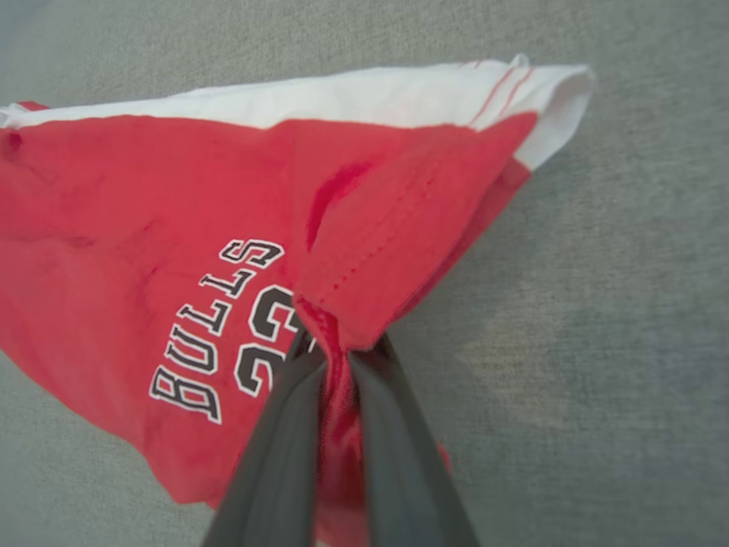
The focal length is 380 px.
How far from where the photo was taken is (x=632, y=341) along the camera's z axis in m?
0.10

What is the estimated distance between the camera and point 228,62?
16.4cm

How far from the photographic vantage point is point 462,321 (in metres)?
0.12

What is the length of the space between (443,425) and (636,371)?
0.05m

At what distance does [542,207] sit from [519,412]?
5.9 centimetres

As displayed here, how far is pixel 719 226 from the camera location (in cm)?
9.8

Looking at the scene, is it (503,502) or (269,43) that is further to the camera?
(269,43)

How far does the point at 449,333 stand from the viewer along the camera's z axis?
0.12m

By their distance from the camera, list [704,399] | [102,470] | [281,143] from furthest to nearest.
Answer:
[102,470] > [281,143] > [704,399]

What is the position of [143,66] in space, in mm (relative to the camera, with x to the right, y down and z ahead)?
(-121, -114, 192)

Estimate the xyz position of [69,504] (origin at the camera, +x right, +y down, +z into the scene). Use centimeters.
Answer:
(-16.3, 12.9, 18.7)

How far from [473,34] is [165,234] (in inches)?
5.49

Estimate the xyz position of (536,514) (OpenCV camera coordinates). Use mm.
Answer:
(47, 67, 107)

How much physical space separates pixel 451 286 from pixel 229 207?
9.0cm

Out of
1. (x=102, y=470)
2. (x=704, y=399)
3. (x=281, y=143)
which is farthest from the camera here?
(x=102, y=470)

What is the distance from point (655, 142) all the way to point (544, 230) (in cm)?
3.5

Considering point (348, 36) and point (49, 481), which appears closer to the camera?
point (348, 36)

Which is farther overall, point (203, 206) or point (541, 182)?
point (203, 206)

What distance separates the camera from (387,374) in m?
0.07

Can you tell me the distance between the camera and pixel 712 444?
95 mm

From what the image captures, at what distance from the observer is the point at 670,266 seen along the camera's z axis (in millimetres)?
101

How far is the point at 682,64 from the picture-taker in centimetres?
10.4
